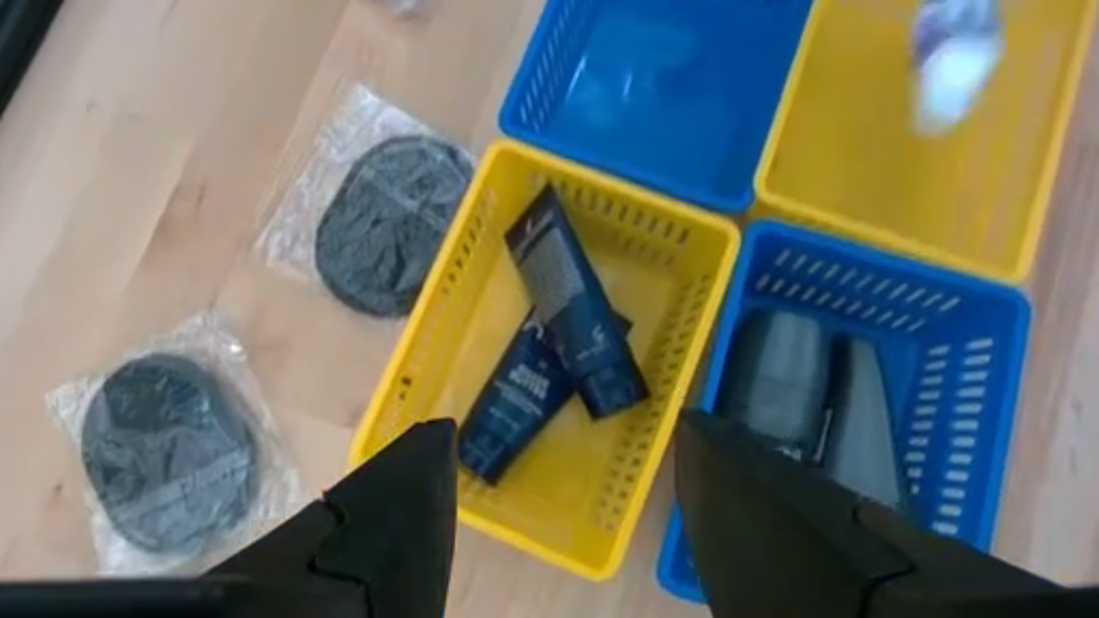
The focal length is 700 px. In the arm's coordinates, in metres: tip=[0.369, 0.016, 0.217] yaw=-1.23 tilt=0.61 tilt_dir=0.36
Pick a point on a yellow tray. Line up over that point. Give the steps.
Yellow tray: at (561, 509)
Going straight down, the gripper lands at: (529, 473)
Error right in the picture ≈ 0.014 m
Error up in the picture ≈ -0.015 m
Picture right, in the arm's axes = (cos(yaw), sin(yaw)) = (cos(-1.23), sin(-1.23)) = (0.334, -0.942)
Picture up, in the arm's axes = (-sin(yaw), cos(yaw)) = (0.942, 0.334)
Move = error right × picture right + error up × picture up = 0.014 × (0.334, -0.942) + (-0.015) × (0.942, 0.334) = (-0.009, -0.018) m
New position = tip + move = (0.369, 0.016) + (-0.009, -0.018) = (0.360, -0.002) m
Length of the move = √((-0.009)² + (-0.018)²) = 0.02012 m
Lined up to begin with (within 0.02 m)? 0.02012 ≥ 0.02, so no
